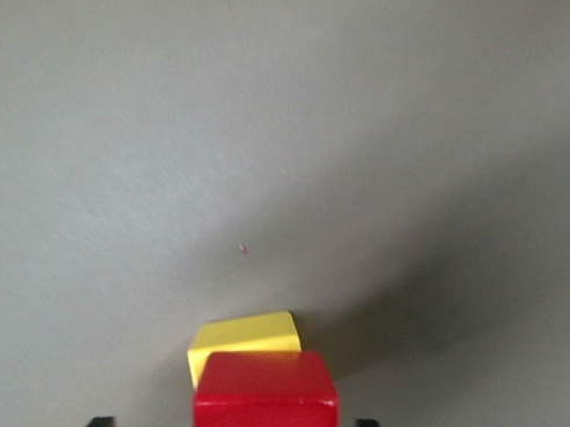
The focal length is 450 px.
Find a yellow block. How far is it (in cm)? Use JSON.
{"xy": [243, 338], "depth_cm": 20.9}
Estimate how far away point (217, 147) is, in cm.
23.0
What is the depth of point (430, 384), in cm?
25.1
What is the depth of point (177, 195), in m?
0.232
